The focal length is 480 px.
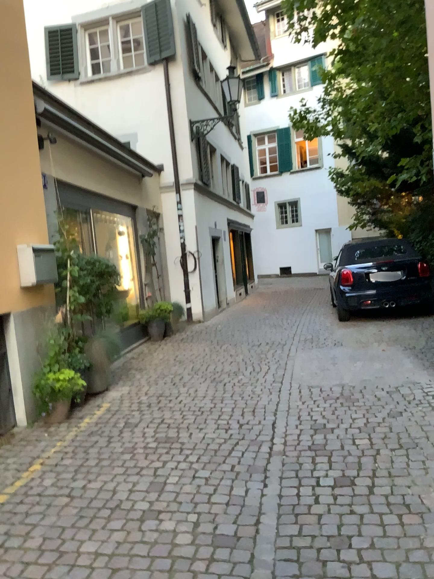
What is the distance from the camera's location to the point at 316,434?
3.52 metres

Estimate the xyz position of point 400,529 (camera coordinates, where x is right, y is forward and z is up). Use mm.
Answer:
(864, 2268, -1154)

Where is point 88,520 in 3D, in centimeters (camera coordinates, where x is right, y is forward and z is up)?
(-68, 258, -126)

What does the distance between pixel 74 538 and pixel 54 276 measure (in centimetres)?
268

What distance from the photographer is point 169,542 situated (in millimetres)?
2314

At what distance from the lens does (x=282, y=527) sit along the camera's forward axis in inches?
93.6

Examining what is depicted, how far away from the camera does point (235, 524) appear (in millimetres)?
2426

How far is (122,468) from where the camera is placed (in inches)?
126

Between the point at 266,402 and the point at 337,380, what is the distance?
90 centimetres

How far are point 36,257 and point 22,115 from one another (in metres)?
1.29

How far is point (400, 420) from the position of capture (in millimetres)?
3588

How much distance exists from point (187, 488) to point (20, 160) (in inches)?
125

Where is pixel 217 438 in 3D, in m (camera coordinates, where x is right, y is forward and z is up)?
(0.01, 3.60, -1.16)

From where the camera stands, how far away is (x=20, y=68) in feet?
14.4

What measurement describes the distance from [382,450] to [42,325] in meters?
3.02

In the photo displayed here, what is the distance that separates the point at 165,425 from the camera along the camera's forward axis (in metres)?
3.98

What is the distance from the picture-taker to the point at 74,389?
4.32m
